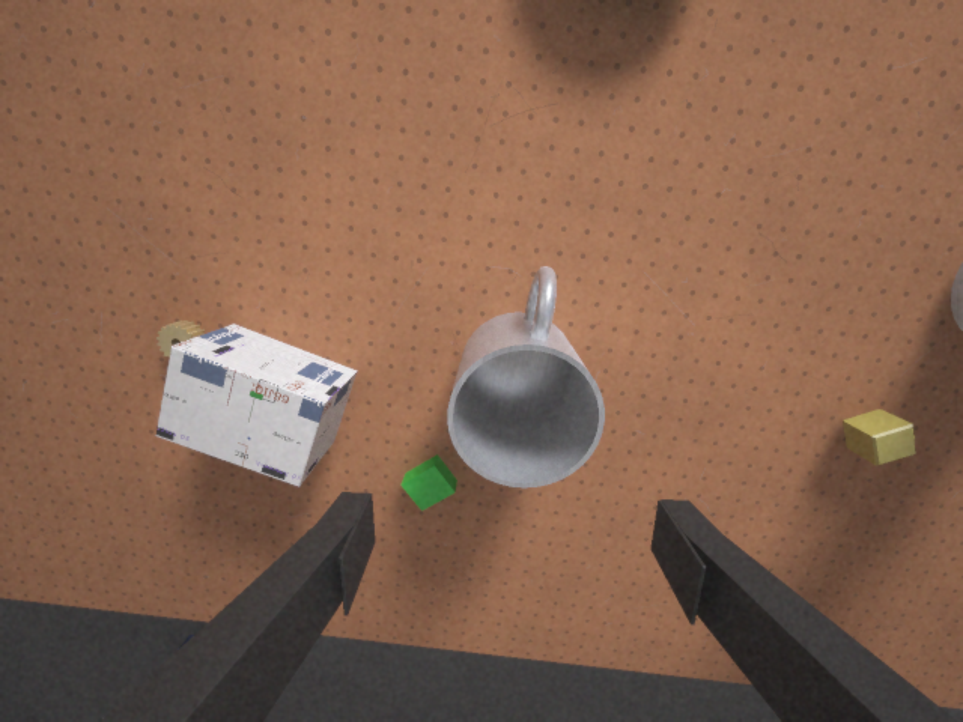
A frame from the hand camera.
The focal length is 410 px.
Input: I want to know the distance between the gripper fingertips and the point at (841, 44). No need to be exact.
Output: ~0.33 meters.
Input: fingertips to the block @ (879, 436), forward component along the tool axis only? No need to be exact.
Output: ~0.15 meters.
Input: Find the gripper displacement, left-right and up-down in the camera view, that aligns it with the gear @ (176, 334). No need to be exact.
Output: Left: 0.23 meters, up: 0.02 meters.
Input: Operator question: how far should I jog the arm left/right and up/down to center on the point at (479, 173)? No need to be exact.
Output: Left: 0.01 meters, up: 0.13 meters.
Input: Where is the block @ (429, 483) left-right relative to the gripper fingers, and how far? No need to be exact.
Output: Left: 0.05 meters.
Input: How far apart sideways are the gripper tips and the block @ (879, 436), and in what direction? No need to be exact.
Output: Right: 0.26 meters.
